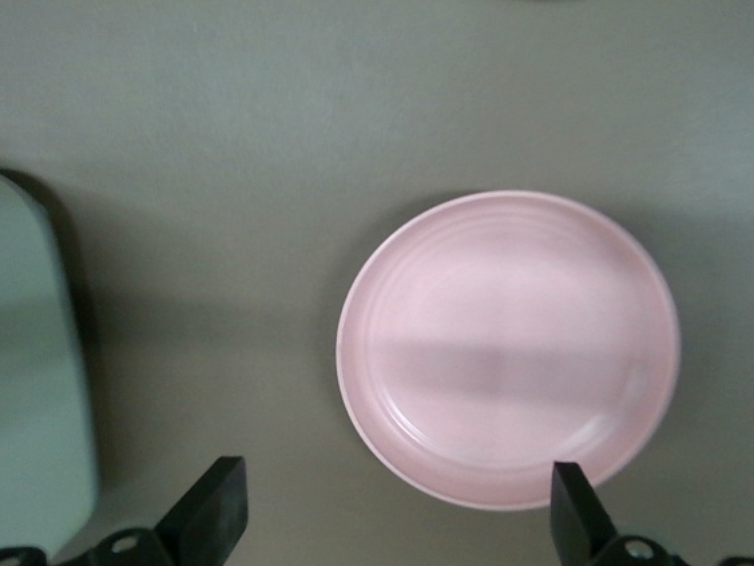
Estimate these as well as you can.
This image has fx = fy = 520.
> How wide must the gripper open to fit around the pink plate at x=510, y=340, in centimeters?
20.2 centimeters
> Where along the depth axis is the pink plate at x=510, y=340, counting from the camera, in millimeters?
319 millimeters
